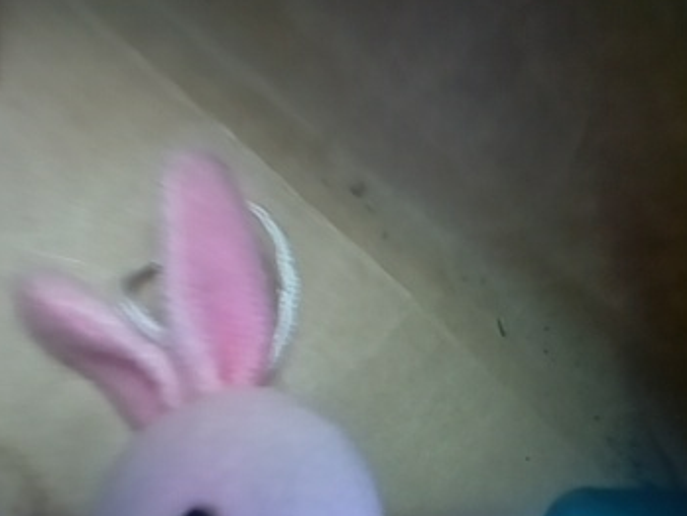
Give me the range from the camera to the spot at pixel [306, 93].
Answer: Depth: 4.4 in.
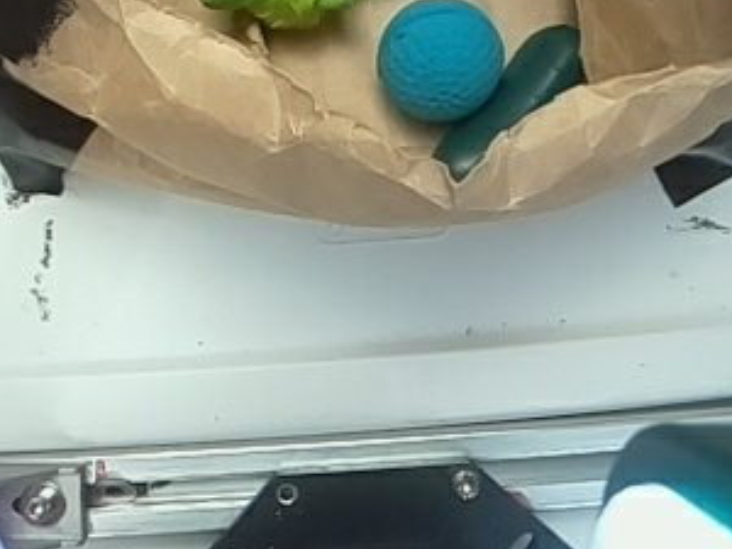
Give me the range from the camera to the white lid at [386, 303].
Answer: Depth: 11.6 in.
